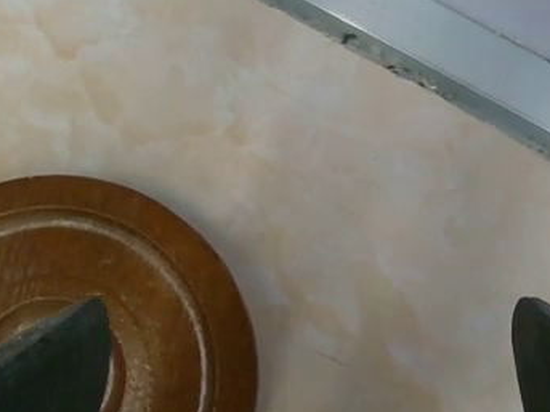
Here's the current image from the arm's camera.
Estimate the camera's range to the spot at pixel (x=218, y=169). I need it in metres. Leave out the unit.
0.202
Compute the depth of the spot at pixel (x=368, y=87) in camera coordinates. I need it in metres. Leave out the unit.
0.205
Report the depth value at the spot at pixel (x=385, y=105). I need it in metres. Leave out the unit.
0.204
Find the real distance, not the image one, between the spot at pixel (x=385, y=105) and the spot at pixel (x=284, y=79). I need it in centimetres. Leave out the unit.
3.1
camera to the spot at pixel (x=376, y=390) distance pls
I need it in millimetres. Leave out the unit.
191
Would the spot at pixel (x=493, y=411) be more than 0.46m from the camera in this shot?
no
